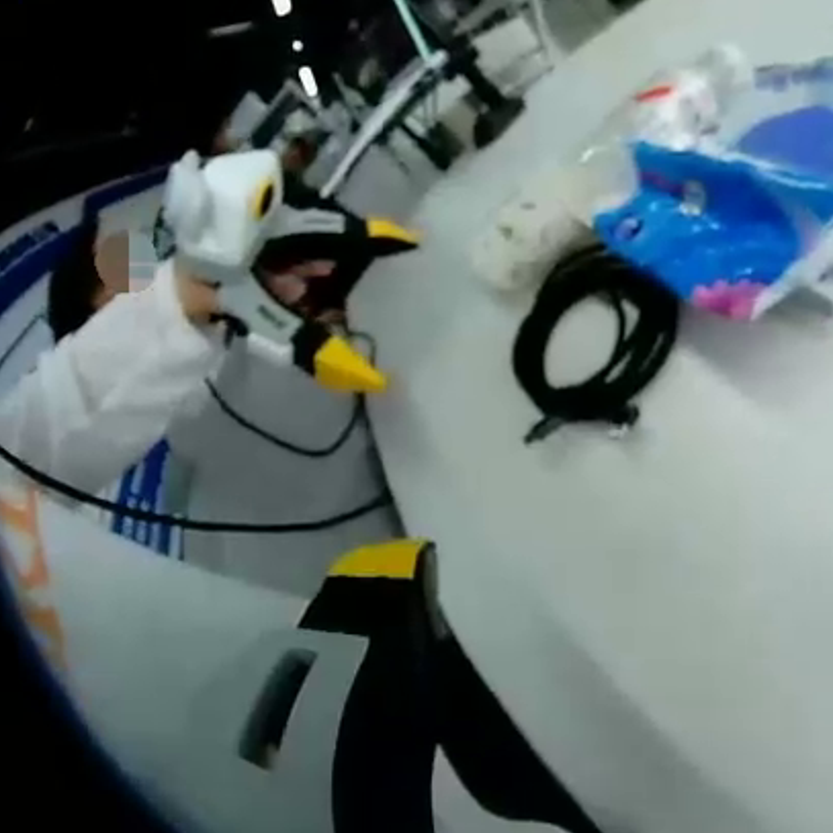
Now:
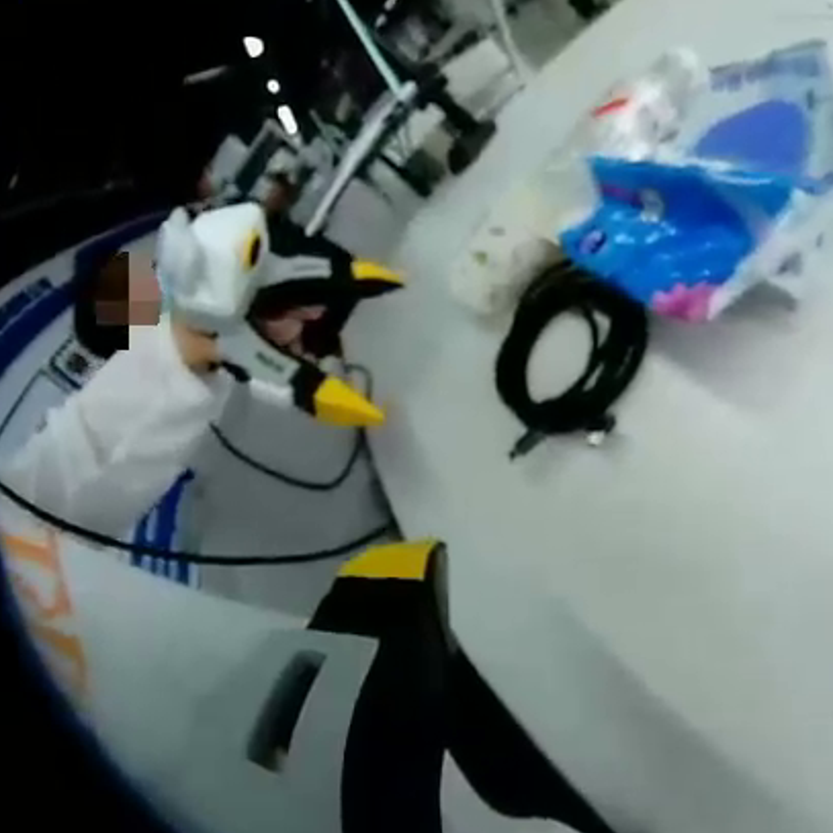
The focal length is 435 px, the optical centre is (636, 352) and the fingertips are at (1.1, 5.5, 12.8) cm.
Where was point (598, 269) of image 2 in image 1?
[633, 256]
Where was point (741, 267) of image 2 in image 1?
[789, 270]
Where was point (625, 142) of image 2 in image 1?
[667, 131]
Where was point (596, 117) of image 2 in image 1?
[637, 103]
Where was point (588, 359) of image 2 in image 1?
[613, 348]
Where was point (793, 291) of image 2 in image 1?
out of view
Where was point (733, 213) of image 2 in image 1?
[780, 213]
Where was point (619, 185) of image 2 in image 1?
[661, 173]
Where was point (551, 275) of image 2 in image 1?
[580, 258]
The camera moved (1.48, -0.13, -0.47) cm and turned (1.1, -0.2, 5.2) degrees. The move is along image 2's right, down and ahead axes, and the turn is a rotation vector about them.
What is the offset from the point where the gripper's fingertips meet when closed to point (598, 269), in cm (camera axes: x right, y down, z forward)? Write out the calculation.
Same point in image 1: (633, 256)
Lens distortion: small
Corrected for the turn = (633, 256) rotated by (-1.1, 0.2, -5.2) degrees = (626, 265)
Disparity in x = 626 - 598 = 28 px
Pixels from centre = 626 - 636 = -10 px
Depth = (focal length * move right - pixels from centre * move ahead) / disparity = (435 * 1.48 - (-10) * (-0.47)) / 28 = (643.8 - 4.7) / 28 = 639.1 / 28 = 22.8 cm
Right of the camera = (x - centre x) * depth / focal length = (598 - 636) * 22.8 / 435 = -2.0 cm
Down from the camera = (y - centre y) * depth / focal length = (269 - 352) * 22.8 / 435 = -4.4 cm
From the fingertips = (right, down, depth) - fingertips = (-2.0, -4.4, 22.8) - (1.1, 5.5, 12.8) = (-3.1, -9.9, 10.0) cm
Between the fingers? no
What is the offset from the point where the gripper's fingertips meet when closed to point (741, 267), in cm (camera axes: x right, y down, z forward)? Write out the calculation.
Same point in image 1: (789, 270)
Lens distortion: too large to triangulate
Depth by eye ~ 15.7 cm
Right of the camera ~ 3.9 cm
Down from the camera ~ -3.2 cm
From the fingertips = (right, down, depth) - fingertips = (3.9, -3.2, 15.7) - (1.1, 5.5, 12.8) = (2.8, -8.7, 2.9) cm
Between the fingers? no
